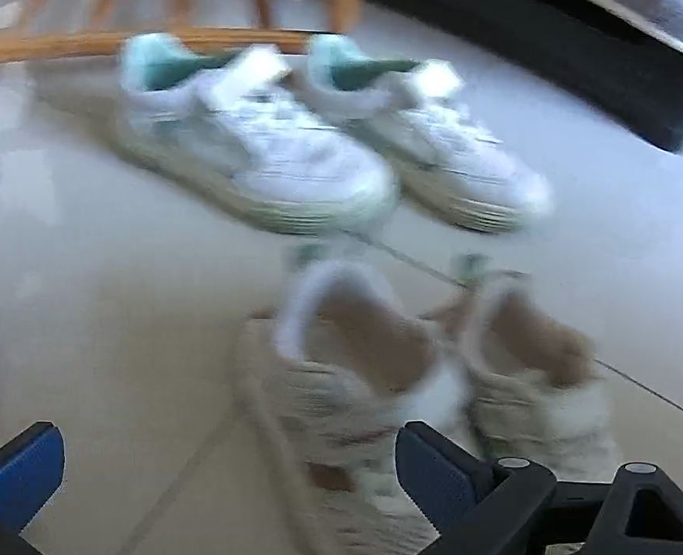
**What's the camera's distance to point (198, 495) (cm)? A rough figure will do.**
23 cm

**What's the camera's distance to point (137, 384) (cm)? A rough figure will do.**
26 cm

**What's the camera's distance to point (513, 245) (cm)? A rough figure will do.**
37 cm

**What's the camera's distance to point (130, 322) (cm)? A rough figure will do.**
28 cm

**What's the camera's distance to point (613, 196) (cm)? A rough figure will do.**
43 cm

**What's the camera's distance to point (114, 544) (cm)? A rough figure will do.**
21 cm

